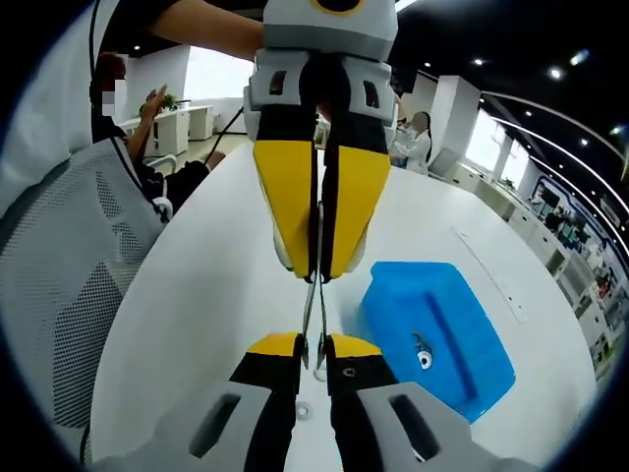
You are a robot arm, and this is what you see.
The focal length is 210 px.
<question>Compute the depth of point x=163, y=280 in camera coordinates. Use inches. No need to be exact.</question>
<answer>7 in.</answer>
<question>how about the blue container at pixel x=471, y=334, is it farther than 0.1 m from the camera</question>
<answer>Yep.</answer>
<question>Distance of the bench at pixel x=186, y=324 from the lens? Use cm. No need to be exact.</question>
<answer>15 cm.</answer>
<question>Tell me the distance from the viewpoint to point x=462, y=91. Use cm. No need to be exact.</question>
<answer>248 cm.</answer>
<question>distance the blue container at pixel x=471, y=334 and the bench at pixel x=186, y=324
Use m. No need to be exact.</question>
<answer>0.29 m.</answer>
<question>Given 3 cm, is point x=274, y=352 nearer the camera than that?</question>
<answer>Nope.</answer>
